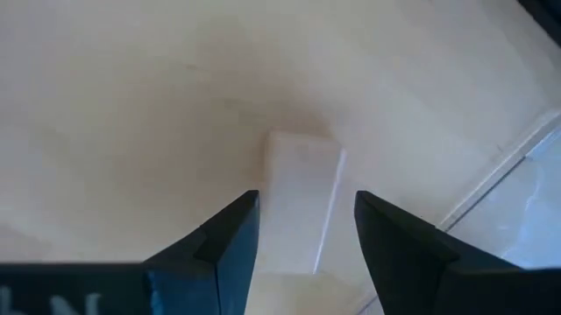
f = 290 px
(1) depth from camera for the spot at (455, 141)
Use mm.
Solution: Approximately 145 mm.
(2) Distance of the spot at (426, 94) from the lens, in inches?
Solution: Approximately 5.3 in.
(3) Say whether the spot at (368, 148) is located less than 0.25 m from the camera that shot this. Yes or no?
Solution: yes
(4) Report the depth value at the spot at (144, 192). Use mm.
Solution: Depth: 129 mm.
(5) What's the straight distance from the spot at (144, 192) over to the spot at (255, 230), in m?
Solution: Around 0.065 m.
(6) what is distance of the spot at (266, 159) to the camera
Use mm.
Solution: 131 mm from the camera.
